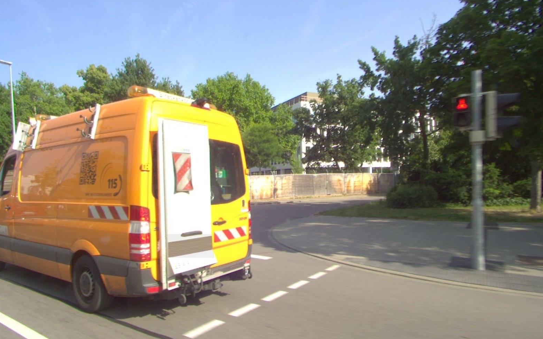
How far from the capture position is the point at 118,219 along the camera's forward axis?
3762 millimetres

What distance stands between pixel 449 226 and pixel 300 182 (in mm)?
22161

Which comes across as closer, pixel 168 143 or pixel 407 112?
pixel 168 143

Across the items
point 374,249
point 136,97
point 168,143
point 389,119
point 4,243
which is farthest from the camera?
point 389,119

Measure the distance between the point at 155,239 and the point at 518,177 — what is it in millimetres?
24652

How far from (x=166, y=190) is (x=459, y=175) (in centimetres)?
1859

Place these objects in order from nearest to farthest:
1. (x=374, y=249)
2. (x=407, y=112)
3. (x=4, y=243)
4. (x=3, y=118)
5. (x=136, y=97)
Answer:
(x=136, y=97) < (x=4, y=243) < (x=374, y=249) < (x=407, y=112) < (x=3, y=118)

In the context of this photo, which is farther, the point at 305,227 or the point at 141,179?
the point at 305,227

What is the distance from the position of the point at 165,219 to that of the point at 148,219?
0.18 metres

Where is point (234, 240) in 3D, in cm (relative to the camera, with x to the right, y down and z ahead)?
(-49, 91, 448)

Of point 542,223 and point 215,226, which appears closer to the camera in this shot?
point 215,226

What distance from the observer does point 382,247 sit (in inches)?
328

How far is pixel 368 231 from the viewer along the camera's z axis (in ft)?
35.5

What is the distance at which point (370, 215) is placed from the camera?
54.1ft

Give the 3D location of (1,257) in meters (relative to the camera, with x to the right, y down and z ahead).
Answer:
(-4.73, 1.48, 5.98)

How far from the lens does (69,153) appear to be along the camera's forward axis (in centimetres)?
464

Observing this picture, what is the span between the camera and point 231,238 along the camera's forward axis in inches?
175

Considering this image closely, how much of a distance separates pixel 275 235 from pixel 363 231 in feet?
9.47

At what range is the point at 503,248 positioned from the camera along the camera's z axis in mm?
7827

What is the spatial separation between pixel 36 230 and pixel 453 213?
1533cm

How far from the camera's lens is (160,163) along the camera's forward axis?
12.0 ft

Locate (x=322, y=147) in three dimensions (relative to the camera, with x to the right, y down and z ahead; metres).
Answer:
(5.56, -2.25, 37.28)

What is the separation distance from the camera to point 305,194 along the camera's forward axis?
110ft
